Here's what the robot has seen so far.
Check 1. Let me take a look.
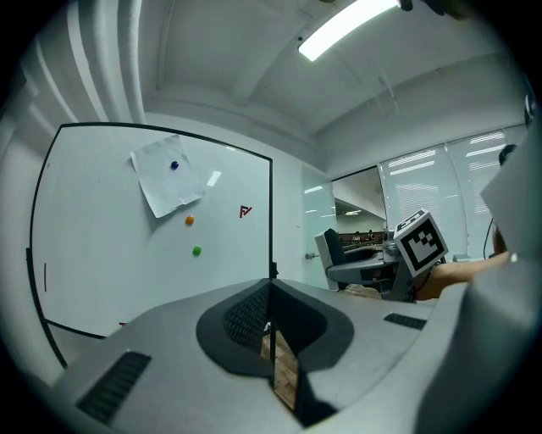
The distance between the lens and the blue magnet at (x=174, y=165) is 0.4 m.
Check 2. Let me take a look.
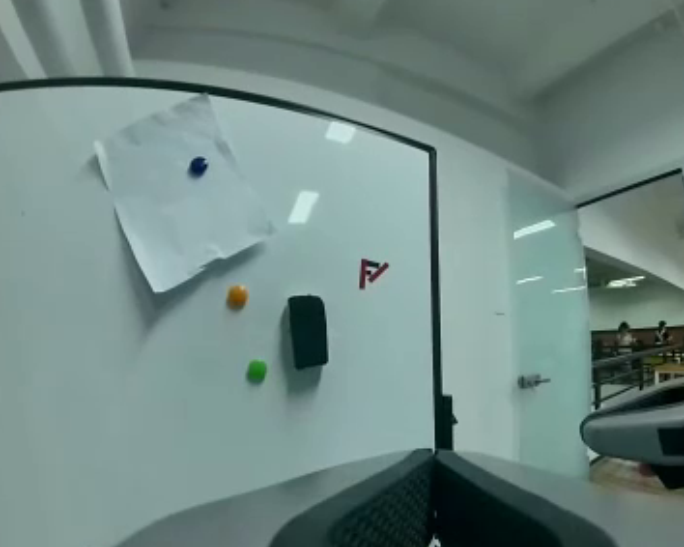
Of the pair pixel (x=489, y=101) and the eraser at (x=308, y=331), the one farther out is pixel (x=489, y=101).
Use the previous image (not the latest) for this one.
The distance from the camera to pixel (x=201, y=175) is 0.5 m.
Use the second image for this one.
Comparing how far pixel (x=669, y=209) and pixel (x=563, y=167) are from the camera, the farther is pixel (x=563, y=167).
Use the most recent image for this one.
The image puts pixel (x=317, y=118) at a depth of 0.6 m.
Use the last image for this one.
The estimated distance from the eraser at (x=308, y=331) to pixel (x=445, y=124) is 1.9 m.
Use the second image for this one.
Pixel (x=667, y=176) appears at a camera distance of 1.2 m.
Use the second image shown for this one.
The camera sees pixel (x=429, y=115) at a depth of 1.8 m.
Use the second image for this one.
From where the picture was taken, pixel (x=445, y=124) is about 1.8 m away.
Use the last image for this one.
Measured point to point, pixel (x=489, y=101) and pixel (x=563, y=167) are 0.9 m apart.
